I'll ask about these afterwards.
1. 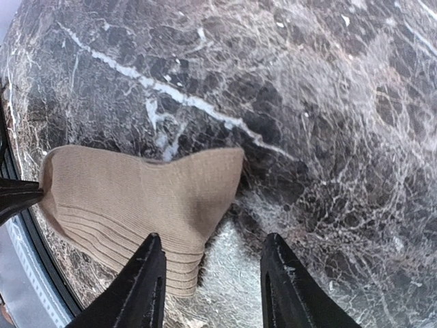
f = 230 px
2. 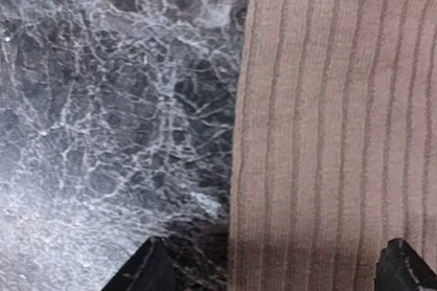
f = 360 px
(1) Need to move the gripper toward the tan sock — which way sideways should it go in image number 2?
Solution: right
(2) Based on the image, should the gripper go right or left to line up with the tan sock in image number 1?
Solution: left
